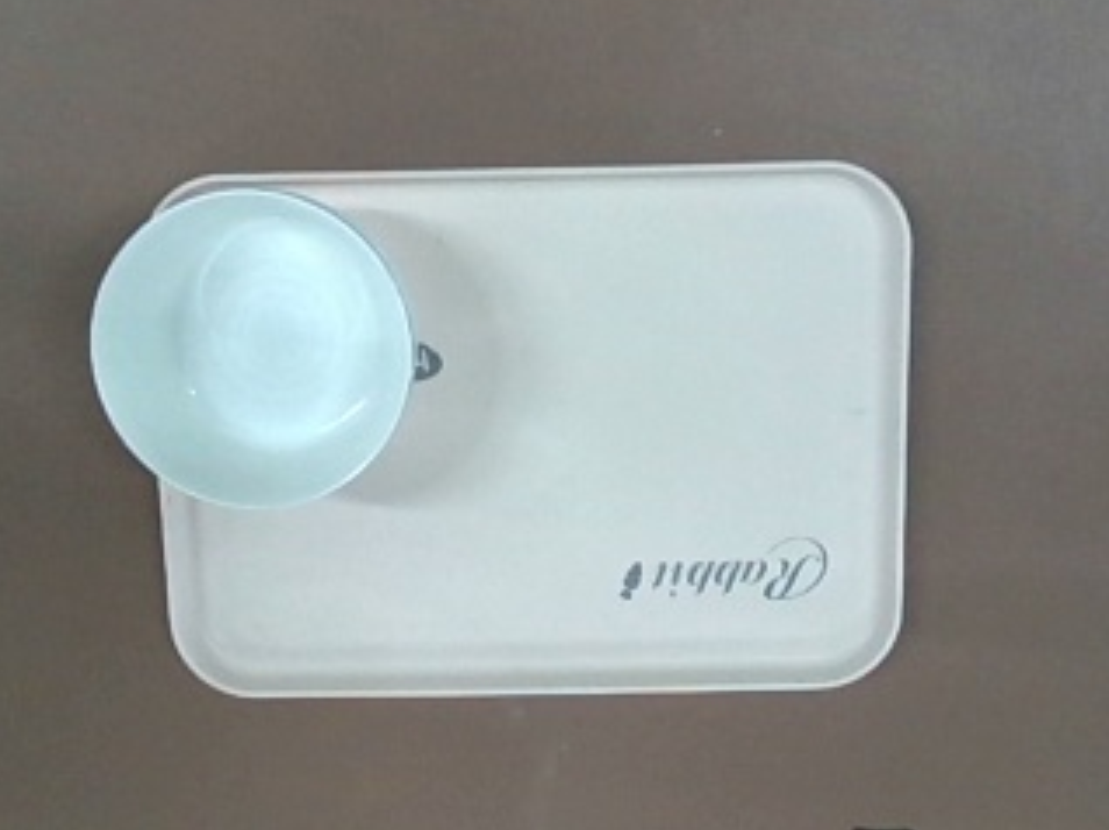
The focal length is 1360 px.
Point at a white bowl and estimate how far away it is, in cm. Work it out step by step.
Pixel: (245, 333)
Edge pixels: (92, 348), (413, 348)
Span in the image = 413 - 92 = 321 px
Real span ≈ 12.0 cm
Depth = focal length * real span / span in the image = 1360 * 12.0 / 321 = 50.8 cm
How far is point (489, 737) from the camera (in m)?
0.58
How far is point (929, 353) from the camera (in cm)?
55.2
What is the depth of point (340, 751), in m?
0.59
